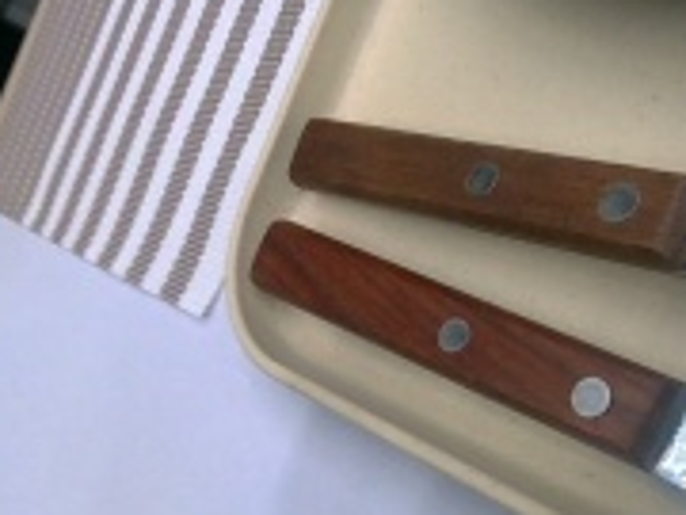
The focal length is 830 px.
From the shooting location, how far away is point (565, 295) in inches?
5.55

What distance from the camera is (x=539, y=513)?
0.382ft

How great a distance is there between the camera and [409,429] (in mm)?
141

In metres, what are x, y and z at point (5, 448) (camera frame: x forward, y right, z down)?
(0.276, -0.118, 0.067)

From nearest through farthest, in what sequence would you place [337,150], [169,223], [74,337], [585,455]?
[585,455], [337,150], [169,223], [74,337]

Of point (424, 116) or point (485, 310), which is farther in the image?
point (424, 116)

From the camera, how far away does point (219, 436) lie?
195 mm

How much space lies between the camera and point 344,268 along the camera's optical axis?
0.164m

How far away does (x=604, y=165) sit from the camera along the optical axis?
4.95 inches

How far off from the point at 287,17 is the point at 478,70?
0.081 m

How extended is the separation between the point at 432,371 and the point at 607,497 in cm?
4.2

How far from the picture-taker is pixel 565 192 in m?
0.130

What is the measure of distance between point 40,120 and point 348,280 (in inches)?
9.37

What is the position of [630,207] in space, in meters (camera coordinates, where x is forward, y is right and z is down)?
(0.120, 0.040, -0.007)

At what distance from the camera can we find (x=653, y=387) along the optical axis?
4.49 inches

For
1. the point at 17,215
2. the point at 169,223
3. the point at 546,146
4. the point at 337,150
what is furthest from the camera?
the point at 17,215

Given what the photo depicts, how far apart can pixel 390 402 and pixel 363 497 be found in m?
0.020

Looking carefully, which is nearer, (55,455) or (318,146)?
(318,146)

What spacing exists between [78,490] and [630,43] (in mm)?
185

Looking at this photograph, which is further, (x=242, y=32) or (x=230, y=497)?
(x=242, y=32)

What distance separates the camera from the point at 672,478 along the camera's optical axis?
111mm

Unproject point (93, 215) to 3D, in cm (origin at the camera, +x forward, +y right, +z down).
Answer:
(28.4, -8.7, -1.4)

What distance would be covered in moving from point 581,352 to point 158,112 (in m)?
0.187
